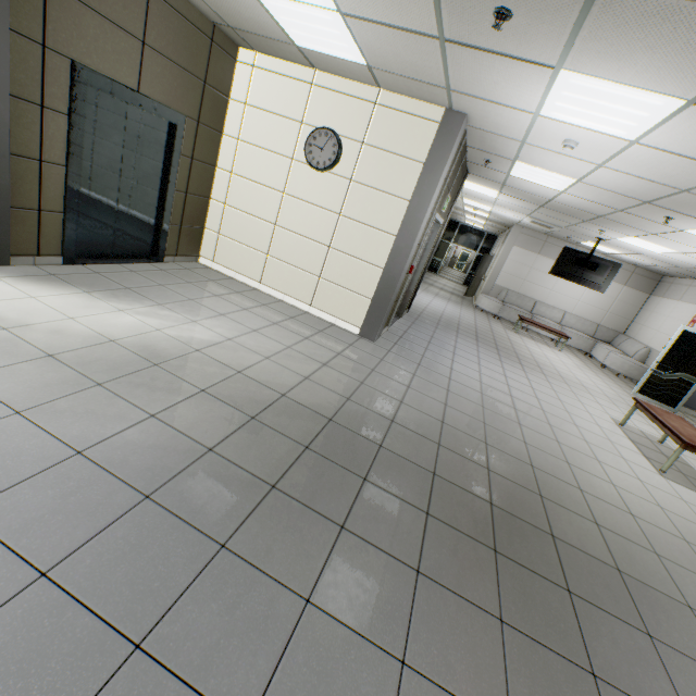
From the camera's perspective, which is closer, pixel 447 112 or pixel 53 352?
pixel 53 352

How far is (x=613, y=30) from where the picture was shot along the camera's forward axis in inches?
87.7

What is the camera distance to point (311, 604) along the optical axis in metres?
1.67

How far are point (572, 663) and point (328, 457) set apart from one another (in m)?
1.79

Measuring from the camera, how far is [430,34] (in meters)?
3.02

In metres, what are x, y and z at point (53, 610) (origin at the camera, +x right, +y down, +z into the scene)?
(-1.13, 1.01, 1.33)

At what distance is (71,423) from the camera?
7.02ft

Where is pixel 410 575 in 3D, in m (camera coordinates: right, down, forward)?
(0.36, 1.31, 2.00)

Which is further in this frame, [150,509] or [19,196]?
[19,196]

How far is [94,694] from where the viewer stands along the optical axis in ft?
3.85

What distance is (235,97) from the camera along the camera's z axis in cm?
536

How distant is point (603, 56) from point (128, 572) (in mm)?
4259

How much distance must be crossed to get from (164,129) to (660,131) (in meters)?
5.68

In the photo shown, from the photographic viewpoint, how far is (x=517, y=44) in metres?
2.71

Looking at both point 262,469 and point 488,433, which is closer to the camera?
point 262,469

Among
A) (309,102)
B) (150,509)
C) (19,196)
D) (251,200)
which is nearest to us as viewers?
(150,509)

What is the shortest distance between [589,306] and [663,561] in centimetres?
1186

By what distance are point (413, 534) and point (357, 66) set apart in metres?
5.07

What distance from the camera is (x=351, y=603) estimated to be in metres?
1.74

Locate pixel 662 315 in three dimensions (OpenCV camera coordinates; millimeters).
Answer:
(9704, -989, 10727)

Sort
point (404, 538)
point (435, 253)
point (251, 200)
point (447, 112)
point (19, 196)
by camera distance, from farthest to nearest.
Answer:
point (435, 253)
point (251, 200)
point (447, 112)
point (19, 196)
point (404, 538)

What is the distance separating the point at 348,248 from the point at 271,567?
4479mm

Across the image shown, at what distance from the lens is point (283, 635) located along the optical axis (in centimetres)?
152
